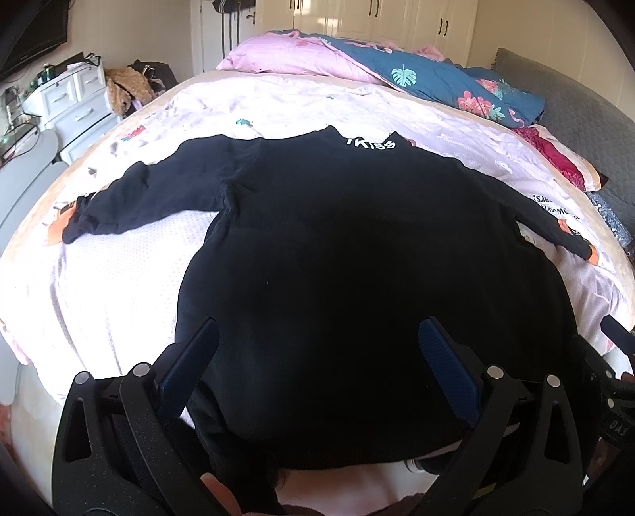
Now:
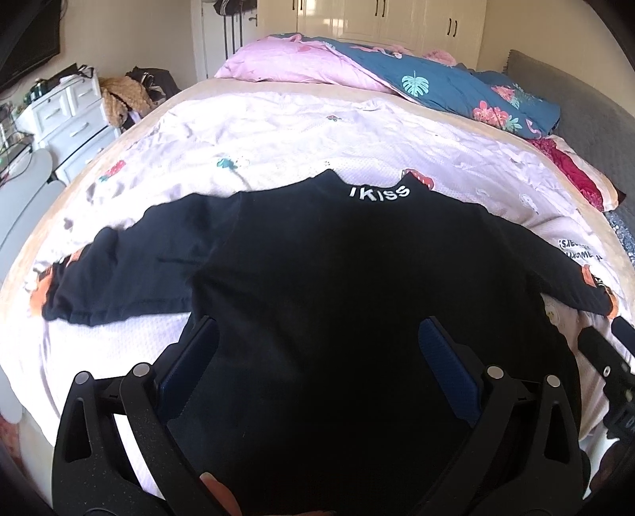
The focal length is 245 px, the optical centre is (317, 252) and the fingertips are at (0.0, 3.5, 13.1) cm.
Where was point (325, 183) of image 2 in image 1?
[327, 134]
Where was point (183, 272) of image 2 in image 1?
[216, 182]
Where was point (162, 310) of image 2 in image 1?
[195, 206]
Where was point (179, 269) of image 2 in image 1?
[212, 180]
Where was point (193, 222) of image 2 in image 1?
[221, 152]
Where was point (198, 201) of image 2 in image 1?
[224, 139]
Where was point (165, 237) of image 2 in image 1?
[197, 161]
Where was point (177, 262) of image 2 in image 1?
[209, 176]
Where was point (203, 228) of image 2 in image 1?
[230, 157]
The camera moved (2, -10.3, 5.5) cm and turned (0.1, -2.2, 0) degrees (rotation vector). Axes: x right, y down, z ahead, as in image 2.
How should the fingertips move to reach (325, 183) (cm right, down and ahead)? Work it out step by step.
Same point in image 1: (327, 134)
Lens distortion: too large to triangulate
Depth by eye ≈ 32.2 cm
Right of the camera ≈ 1.1 cm
Down from the camera ≈ -9.4 cm
From the fingertips = (right, down, depth) − fingertips = (1.1, -9.4, 32.2) − (0.0, 3.5, 13.1) = (1.1, -12.9, 19.1) cm
Between the fingers? no
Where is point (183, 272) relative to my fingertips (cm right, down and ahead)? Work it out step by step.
Same point in image 1: (216, 182)
Lens distortion: too large to triangulate
Depth by eye ≈ 20.8 cm
Right of the camera ≈ -12.7 cm
Down from the camera ≈ 1.9 cm
From the fingertips = (right, down, depth) − fingertips = (-12.7, 1.9, 20.8) − (0.0, 3.5, 13.1) = (-12.7, -1.6, 7.7) cm
Between the fingers? no
